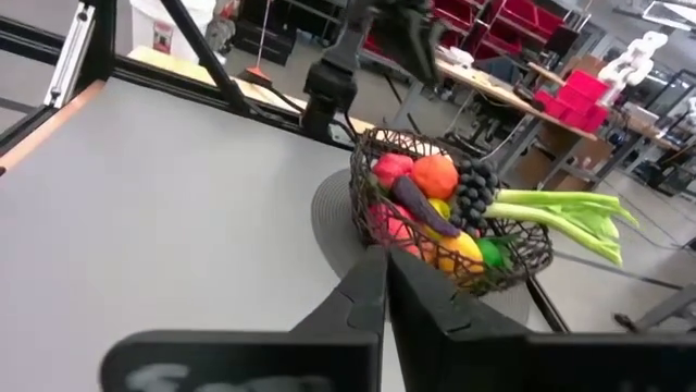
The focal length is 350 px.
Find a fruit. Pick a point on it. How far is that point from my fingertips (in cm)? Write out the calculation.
Where the fingertips would meet: pixel (383, 257), depth ≈ 10.9 cm
Fruit: pixel (433, 173), depth ≈ 50.3 cm
Ahead = object depth - fingertip depth = 50.3 - 10.9 = 39.4 cm
Right of the fingertips ≈ 10.9 cm
Down from the fingertips ≈ -5.2 cm
Distance = √(ahead² + right² + down²) = √(39.4² + 10.9² + (-5.2)²) = 41.2 cm
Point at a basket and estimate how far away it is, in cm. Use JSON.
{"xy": [489, 281], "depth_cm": 39.9}
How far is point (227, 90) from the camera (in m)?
0.58
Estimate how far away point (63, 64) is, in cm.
46.4
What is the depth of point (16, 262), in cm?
29.3
